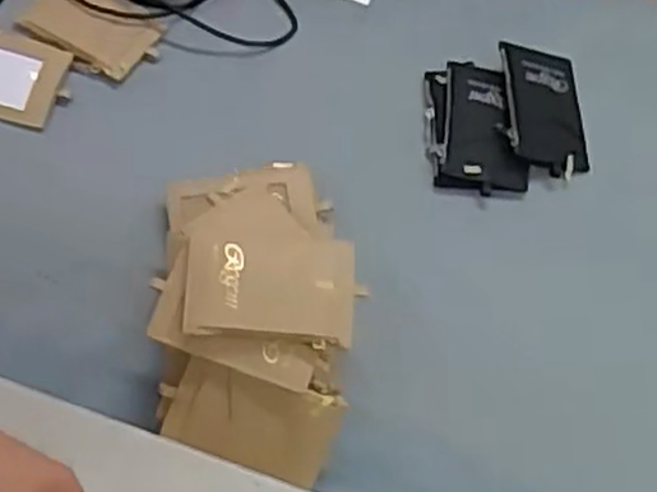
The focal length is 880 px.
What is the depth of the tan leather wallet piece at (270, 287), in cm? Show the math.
Endpoints: (186, 276), (359, 291)
Actual size: about 11.4 cm
Size in pixels = sqrt((359 - 186)^2 + (291 - 276)^2) = 174 px
Depth = focal length * actual size / size in pixels = 880 * 11.4 / 174 = 57.7 cm
